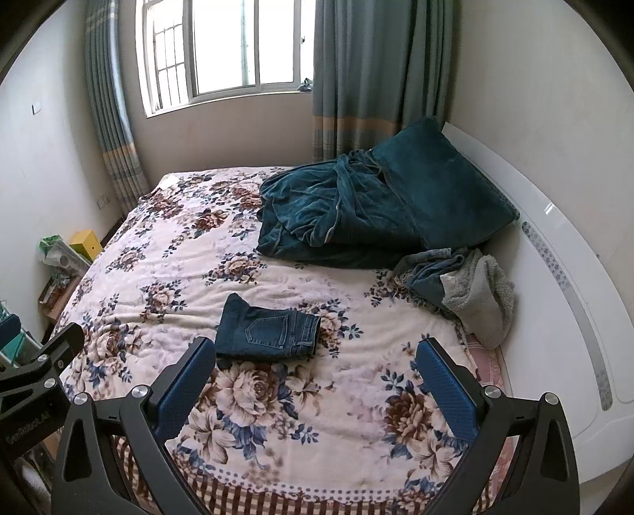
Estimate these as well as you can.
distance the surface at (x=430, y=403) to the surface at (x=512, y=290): 0.511 meters
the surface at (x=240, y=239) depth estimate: 1.073 meters
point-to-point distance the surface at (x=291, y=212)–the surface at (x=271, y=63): 1.387 meters
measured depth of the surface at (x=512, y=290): 0.686 meters
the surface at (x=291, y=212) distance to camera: 1.070 meters
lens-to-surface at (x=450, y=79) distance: 1.153 meters
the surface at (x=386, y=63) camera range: 1.175 meters
